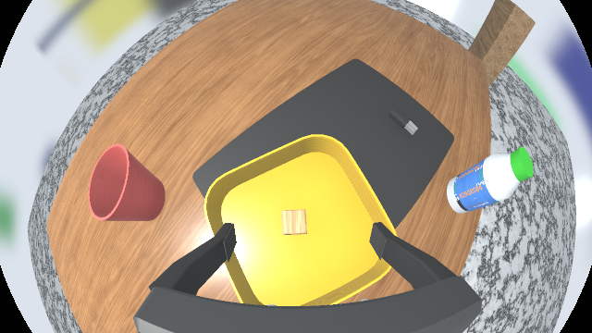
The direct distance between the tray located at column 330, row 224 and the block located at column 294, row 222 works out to 0.04 m.
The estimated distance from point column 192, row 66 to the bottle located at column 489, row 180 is 0.48 m.
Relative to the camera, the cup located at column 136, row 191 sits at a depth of 0.15 m.
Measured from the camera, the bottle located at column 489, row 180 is 0.12 m away.
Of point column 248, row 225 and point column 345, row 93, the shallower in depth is point column 248, row 225.
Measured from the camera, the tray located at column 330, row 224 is 0.19 m away.
